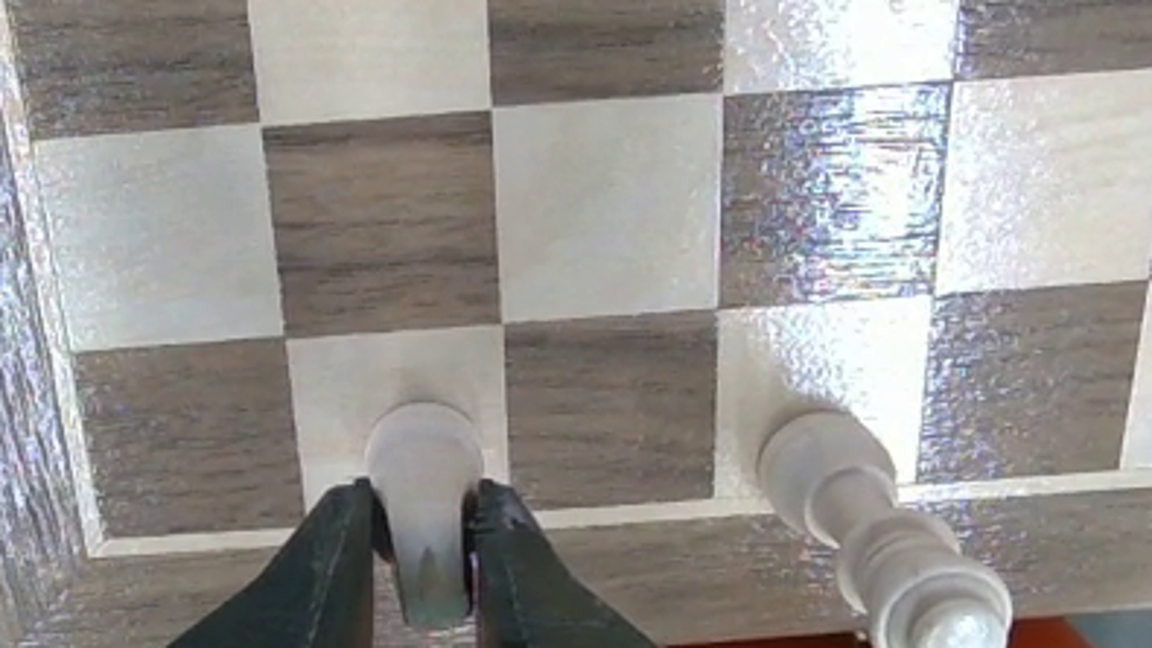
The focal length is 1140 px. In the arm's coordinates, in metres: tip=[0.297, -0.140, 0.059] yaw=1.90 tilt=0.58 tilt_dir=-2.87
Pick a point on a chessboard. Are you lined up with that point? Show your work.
Chessboard: at (628, 62)
Where the gripper would land: (421, 516)
Gap right in the image ≈ 0.028 m
Gap up in the image ≈ 0.056 m
Image right, in the arm's axes = (cos(yaw), sin(yaw)) = (cos(1.90), sin(1.90)) = (-0.323, 0.946)
Image up, in the arm's axes = (-sin(yaw), cos(yaw)) = (-0.946, -0.323)
Move = gap right * image right + gap up * image up = 0.028 * (-0.323, 0.946) + 0.056 * (-0.946, -0.323) = (-0.062, 0.008) m
New position = tip + move = (0.297, -0.140) + (-0.062, 0.008) = (0.235, -0.132) m
Distance to move = sqrt((-0.062)^2 + 0.008^2) = 0.063 m
Lined up (within 0.02 m)? 0.063 >= 0.02, so no
